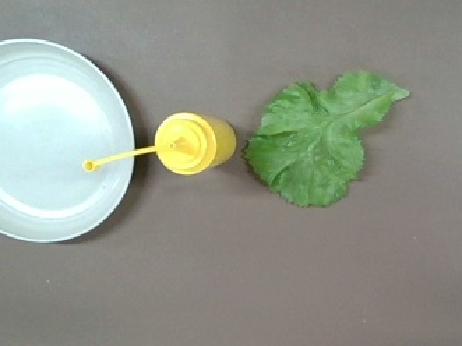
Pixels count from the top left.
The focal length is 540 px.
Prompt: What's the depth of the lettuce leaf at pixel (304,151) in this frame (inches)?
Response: 21.3in.

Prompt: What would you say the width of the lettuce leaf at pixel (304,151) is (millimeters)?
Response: 105mm.

